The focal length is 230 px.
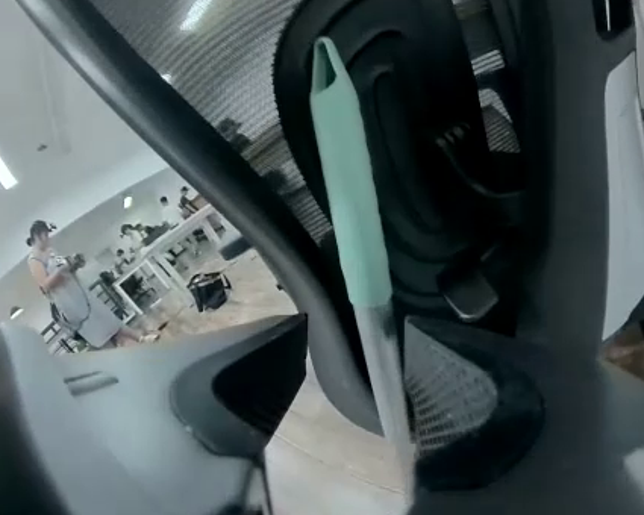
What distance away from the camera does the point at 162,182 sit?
489.9 cm

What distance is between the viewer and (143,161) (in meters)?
3.972

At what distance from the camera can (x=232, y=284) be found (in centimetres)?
230.3

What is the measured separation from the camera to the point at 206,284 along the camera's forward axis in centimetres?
194.5

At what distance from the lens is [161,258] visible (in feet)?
6.238

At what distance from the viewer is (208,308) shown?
6.767 feet

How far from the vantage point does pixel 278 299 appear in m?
1.560

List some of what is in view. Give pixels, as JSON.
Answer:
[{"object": "broom", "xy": [347, 190]}]
